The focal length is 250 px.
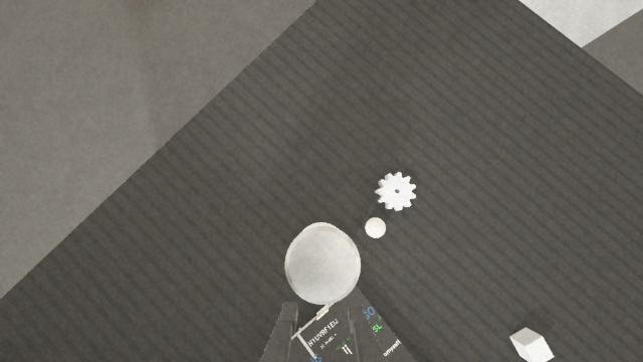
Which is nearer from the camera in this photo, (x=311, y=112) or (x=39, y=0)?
(x=311, y=112)

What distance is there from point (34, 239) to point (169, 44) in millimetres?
1013

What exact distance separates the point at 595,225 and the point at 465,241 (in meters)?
0.183

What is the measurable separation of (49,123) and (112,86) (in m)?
0.307

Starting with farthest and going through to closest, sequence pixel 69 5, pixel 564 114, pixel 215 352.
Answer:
pixel 69 5 → pixel 564 114 → pixel 215 352

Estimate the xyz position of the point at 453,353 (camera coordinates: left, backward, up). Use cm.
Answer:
(-16.9, -31.5, -22.0)

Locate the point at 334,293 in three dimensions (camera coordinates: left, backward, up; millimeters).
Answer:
(-11, -208, -94)

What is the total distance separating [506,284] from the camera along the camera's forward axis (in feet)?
1.077

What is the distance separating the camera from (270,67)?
1.202 ft

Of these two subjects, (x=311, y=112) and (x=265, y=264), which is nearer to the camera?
(x=265, y=264)

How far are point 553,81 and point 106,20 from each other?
169.6 centimetres

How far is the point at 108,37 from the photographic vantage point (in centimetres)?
115.9

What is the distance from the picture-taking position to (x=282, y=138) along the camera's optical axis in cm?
35.2

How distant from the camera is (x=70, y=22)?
1167 mm

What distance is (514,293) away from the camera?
0.327 m

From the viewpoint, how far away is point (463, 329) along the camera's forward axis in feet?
1.049

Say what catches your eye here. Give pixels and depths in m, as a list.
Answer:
- ball (375,227): 0.311 m
- block (531,346): 0.294 m
- gear (400,191): 0.328 m
- can (323,263): 0.211 m

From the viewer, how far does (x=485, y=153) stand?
35.3 centimetres
